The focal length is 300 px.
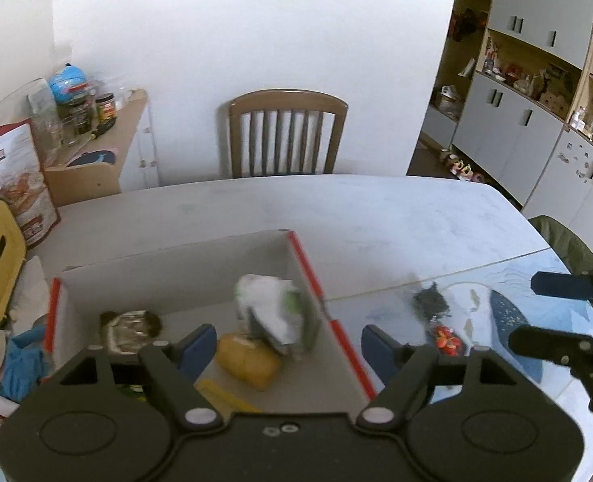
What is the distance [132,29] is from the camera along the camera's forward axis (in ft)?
2.291

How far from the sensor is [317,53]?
0.973m

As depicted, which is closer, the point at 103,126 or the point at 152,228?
the point at 152,228

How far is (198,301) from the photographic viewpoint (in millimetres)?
344

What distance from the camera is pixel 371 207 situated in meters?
0.547

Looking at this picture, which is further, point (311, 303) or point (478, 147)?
point (478, 147)

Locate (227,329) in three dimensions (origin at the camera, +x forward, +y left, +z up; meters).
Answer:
(0.335, 0.080, -0.103)

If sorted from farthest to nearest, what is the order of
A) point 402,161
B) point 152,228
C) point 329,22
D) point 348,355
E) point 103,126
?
point 402,161 > point 329,22 > point 103,126 > point 152,228 > point 348,355

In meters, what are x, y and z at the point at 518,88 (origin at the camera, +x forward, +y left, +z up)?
(1.706, -1.795, 1.271)

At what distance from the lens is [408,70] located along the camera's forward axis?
1.098 meters

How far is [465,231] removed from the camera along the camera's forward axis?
53.7 centimetres

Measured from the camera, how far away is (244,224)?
475 millimetres

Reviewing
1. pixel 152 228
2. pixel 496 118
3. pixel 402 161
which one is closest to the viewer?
pixel 152 228

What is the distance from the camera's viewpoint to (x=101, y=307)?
28.9 cm

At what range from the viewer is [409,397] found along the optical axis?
64 millimetres

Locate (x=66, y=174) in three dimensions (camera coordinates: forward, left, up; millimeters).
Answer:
(443, 439, 136)

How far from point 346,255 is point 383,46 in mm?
1024

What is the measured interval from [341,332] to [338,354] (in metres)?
0.019

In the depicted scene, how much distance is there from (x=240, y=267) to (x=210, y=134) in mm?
903

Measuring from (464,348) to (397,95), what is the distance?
1.170 m

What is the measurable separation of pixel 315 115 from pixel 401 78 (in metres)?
0.457

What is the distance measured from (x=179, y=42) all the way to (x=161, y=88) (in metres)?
0.179

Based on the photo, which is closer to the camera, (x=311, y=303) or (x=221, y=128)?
(x=311, y=303)
